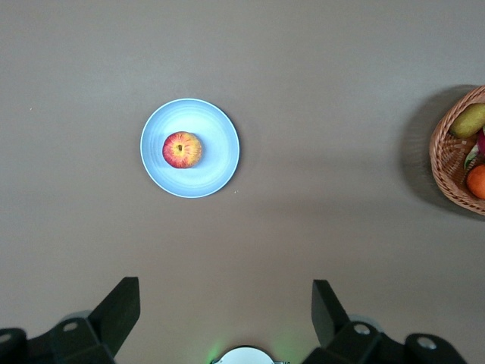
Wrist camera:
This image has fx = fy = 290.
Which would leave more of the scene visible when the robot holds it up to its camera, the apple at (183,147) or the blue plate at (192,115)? the apple
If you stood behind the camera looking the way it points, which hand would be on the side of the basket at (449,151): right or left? right
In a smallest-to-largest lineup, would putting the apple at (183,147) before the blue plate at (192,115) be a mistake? no
